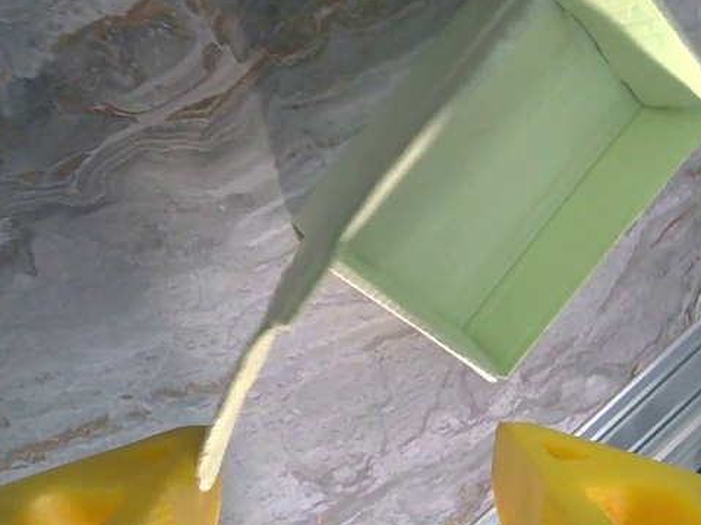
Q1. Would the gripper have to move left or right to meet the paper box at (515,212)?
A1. right

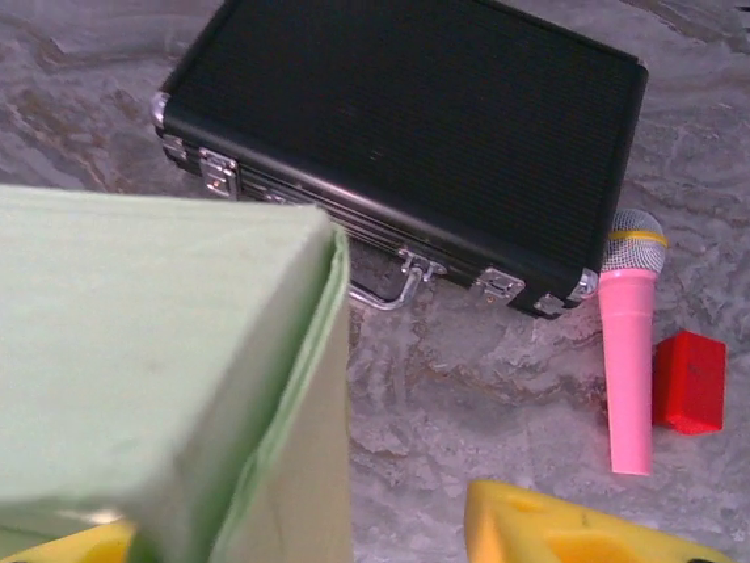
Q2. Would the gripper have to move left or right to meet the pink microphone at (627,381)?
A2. right

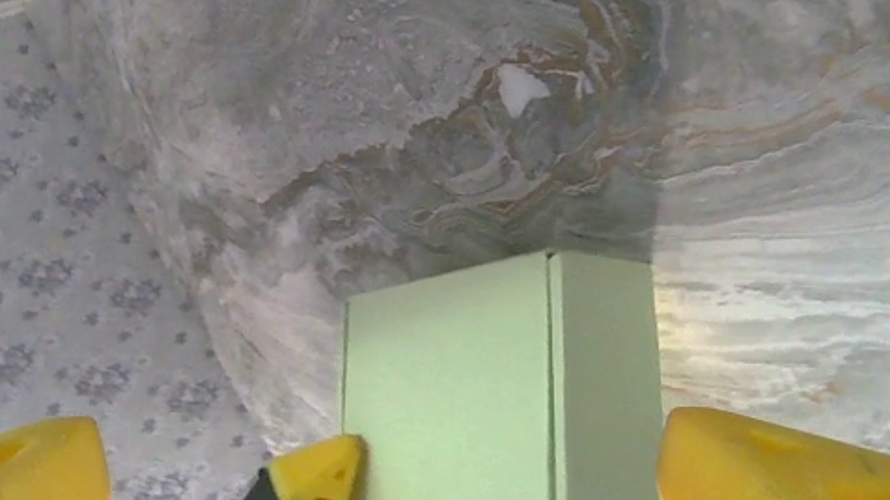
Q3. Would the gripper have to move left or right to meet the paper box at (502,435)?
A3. right

